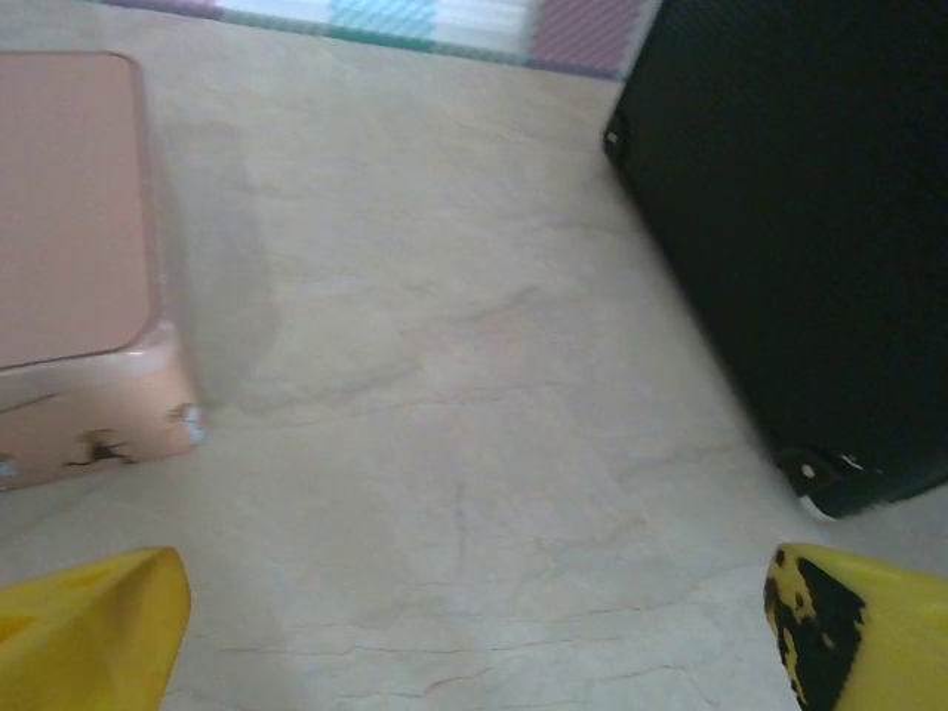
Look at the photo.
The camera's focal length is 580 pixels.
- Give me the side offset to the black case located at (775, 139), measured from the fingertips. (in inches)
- 5.8 in right or so.
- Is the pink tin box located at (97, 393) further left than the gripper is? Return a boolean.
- true
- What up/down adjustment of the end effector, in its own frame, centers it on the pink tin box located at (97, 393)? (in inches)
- It's 1.2 in down in the gripper's frame.
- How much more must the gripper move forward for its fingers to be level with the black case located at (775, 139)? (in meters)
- I'd say 0.232 m.
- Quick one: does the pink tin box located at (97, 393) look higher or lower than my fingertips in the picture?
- In the picture, the pink tin box located at (97, 393) appears higher than the fingertips.
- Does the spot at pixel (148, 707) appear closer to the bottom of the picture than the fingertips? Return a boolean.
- True.
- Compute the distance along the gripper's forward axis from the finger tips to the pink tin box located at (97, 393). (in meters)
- The pink tin box located at (97, 393): 0.110 m.
